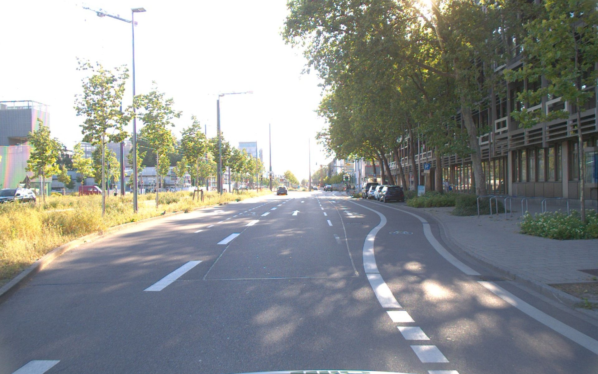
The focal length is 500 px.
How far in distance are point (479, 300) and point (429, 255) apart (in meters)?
4.51

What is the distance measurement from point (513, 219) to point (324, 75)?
12063 mm

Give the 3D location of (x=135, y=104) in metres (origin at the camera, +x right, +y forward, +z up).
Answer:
(-6.24, 18.69, 2.80)

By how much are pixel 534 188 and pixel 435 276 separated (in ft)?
84.8

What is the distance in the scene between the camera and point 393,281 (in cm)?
830

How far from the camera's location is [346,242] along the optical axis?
45.8ft

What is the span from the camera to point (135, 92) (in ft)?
71.7

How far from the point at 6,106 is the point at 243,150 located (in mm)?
34612

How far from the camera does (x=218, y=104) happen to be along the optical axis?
52.0 m

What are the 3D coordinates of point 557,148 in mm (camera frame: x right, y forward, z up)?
(15922, 31506, 2089)

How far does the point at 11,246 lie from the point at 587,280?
10970 mm

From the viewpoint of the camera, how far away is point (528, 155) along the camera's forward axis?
35071 mm

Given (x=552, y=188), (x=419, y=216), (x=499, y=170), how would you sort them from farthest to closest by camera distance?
(x=499, y=170) > (x=552, y=188) > (x=419, y=216)

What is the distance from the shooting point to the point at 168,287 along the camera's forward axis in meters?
7.82

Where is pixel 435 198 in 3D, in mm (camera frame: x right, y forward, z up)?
(8763, 33419, -908)

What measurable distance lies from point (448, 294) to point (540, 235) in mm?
8188

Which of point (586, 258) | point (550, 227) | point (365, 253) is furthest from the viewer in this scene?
point (550, 227)

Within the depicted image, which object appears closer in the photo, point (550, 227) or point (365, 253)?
point (365, 253)

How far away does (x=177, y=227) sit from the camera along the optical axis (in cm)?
1896

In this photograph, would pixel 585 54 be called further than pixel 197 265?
Yes

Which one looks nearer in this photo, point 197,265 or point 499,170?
point 197,265

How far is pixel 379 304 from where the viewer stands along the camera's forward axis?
6.72 m

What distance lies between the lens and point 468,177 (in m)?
52.9
